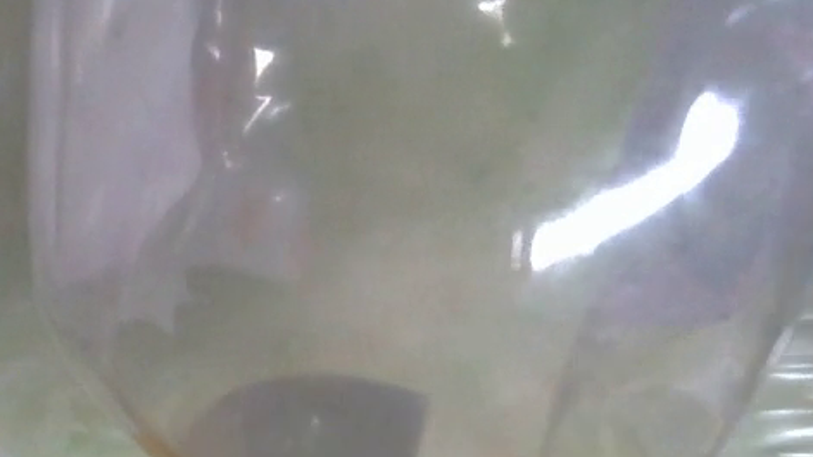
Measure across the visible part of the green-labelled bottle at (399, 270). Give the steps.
Physical size ≈ 21.0 cm
Edge pixels: (35, 270), (812, 270)
Apparent size = 812 - 35 = 777 px
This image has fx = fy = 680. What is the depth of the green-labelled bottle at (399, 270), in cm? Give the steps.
Depth = focal length × physical size / apparent size = 680 × 21.0 / 777 = 18.4 cm
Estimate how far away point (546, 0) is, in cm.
17.9
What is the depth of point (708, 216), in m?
0.183
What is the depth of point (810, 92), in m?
0.183
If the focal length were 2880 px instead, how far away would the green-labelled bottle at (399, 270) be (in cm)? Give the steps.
Depth = focal length × physical size / apparent size = 2880 × 21.0 / 777 = 77.8 cm
